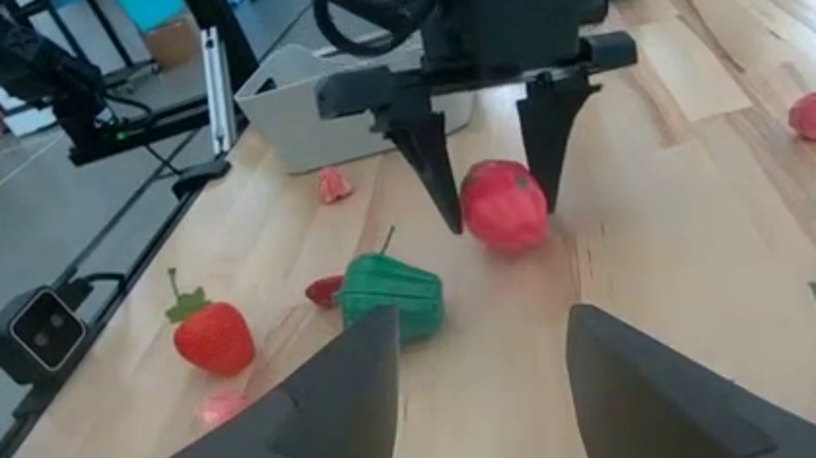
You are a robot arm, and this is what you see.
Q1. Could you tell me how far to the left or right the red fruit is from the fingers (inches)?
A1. Right: 1.0 in.

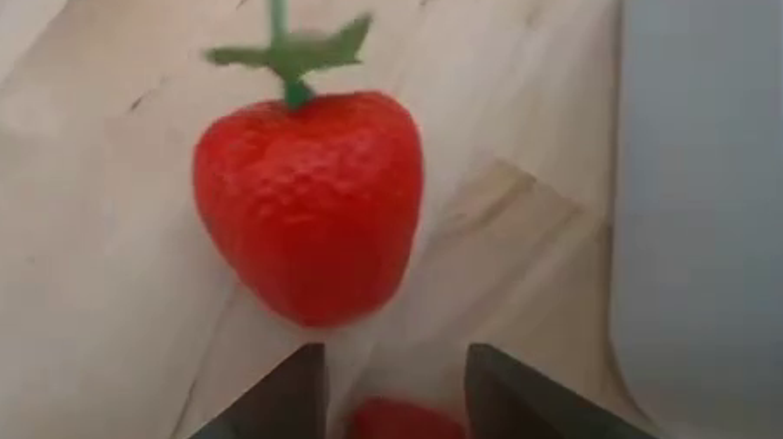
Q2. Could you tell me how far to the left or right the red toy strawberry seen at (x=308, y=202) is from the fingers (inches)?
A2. Left: 0.7 in.

